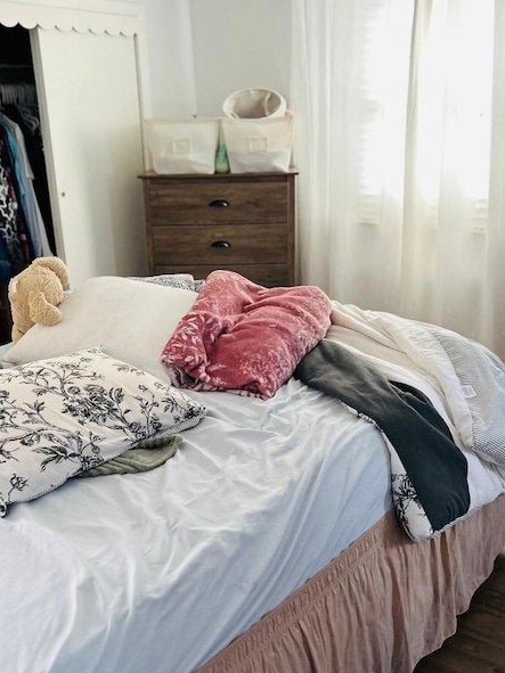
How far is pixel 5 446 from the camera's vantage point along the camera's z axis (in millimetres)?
1372

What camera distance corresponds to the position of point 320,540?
1449mm

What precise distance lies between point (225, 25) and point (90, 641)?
146 inches

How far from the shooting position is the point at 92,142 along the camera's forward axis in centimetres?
374

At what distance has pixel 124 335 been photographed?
2.01 m

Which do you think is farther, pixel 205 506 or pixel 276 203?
pixel 276 203

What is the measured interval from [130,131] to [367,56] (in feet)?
4.29

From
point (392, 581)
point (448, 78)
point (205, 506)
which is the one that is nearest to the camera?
point (205, 506)

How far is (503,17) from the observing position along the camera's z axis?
3023 millimetres

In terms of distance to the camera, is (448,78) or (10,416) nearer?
(10,416)

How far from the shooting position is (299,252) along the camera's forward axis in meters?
3.91

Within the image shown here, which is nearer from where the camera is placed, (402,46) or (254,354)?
(254,354)

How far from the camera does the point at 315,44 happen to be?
142 inches

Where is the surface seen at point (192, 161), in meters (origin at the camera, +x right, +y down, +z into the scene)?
(-0.30, -0.86, 3.58)

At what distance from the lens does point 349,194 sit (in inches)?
143

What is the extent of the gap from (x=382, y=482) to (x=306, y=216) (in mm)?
2390

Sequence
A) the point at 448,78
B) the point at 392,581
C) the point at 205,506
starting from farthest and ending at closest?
the point at 448,78, the point at 392,581, the point at 205,506

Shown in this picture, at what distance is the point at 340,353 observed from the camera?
1.94m

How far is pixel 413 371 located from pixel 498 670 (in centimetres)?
80

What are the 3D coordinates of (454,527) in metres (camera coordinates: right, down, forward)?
(0.53, 0.51, 1.87)

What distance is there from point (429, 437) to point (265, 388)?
0.41 m

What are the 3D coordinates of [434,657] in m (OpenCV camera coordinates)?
(0.48, 0.85, 1.85)

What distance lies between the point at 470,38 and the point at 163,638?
288 centimetres
